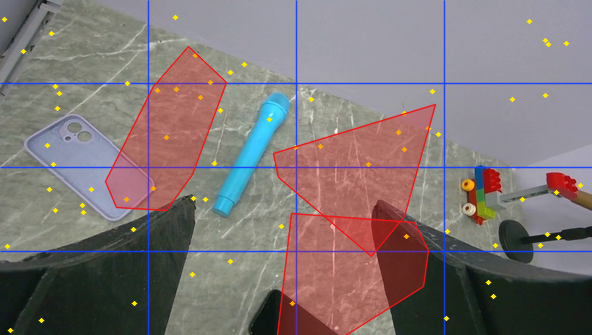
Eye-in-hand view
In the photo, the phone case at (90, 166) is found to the left of the gripper.
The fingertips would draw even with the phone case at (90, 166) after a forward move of 172 millimeters.
